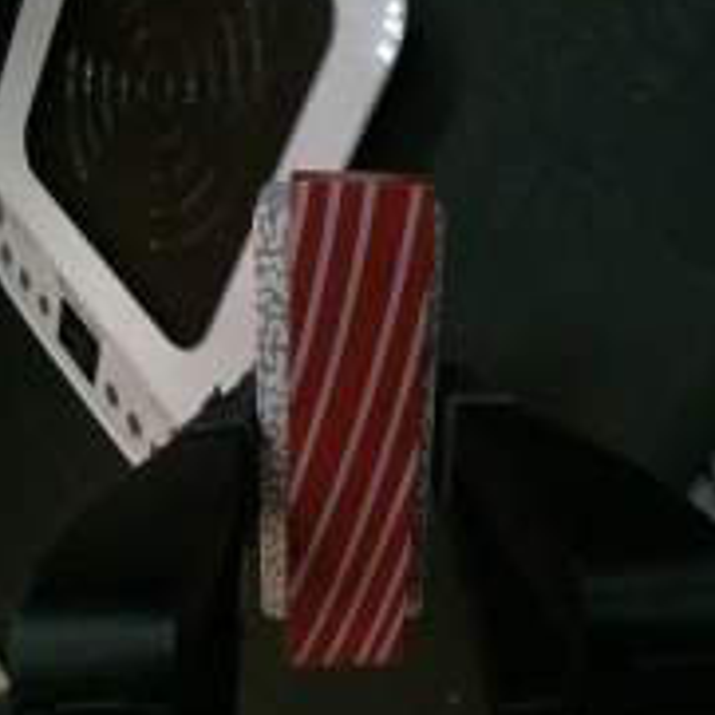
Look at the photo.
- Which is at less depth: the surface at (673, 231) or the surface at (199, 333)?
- the surface at (673, 231)
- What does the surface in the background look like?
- It is a plain, very dark surface with a greenish tint.
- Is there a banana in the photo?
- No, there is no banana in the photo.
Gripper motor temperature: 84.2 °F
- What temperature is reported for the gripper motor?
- 84.2 °F
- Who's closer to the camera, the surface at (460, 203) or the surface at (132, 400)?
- the surface at (460, 203)
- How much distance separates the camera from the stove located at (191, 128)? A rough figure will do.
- roughly 0.23 meters
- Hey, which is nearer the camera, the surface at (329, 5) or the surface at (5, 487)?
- the surface at (329, 5)
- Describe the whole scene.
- A dark gripper reaches in from the bottom of the dimly lit photo, with a red object marked by pale curved stripes between its jaws. At the upper left is a white-framed item with a dark panel showing concentric rings, and a row of round marks and a dark square along its edge. The background is dark and greenish.
